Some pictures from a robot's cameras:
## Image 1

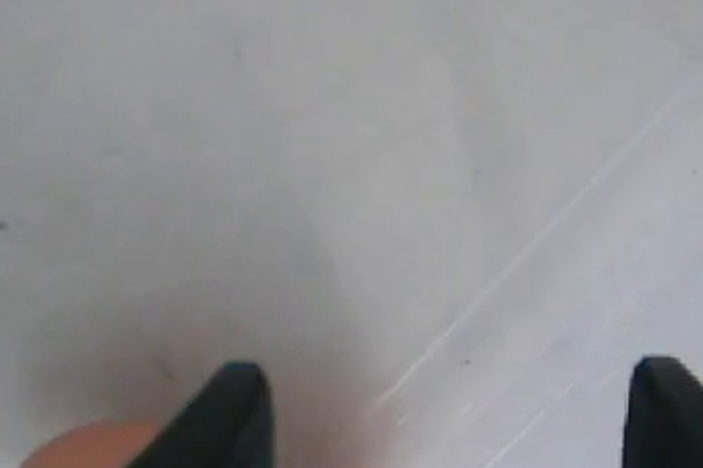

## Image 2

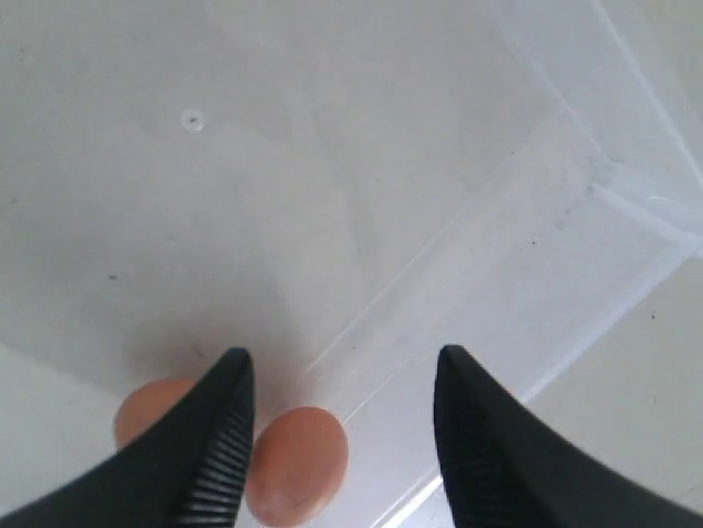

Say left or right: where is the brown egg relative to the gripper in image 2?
Left.
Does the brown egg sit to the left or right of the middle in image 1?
Left.
